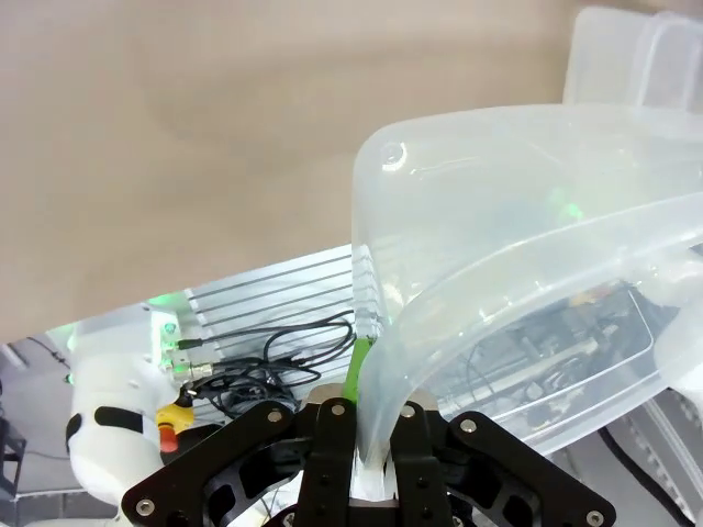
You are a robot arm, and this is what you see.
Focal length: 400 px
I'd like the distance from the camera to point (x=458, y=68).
27.5 cm.
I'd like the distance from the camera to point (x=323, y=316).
63.0 cm.
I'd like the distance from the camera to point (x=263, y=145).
27.2 cm.
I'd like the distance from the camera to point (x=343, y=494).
8.1 cm.
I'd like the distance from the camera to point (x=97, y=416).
34.5 cm.
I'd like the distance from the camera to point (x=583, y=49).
28.8 cm.
